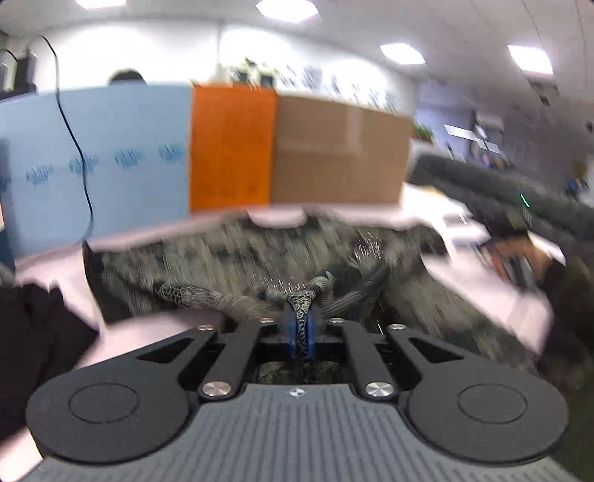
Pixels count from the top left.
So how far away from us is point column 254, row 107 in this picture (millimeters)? ~547 mm
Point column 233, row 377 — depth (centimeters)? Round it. ~7 cm
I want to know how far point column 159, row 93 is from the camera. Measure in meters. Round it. ~0.40 m
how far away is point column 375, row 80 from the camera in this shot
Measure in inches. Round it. ~186 in
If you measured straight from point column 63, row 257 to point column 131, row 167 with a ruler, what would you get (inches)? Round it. ~8 in
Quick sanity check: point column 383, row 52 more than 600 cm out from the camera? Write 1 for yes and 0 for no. 0
